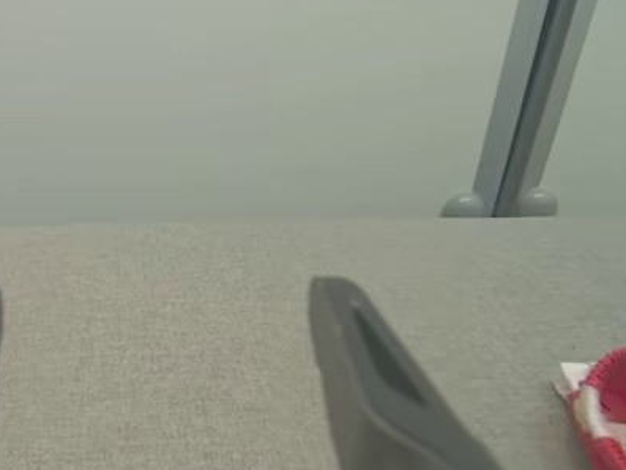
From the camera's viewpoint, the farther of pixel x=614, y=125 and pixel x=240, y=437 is pixel x=614, y=125.
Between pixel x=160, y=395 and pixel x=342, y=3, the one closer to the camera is pixel x=160, y=395.
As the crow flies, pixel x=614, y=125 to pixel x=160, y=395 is 24.7 inches.
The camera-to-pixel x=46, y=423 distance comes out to 10.9 inches.
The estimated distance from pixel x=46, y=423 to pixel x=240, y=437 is 2.9 inches.
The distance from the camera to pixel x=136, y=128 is 26.6 inches.
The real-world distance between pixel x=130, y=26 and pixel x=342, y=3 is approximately 7.0 inches.
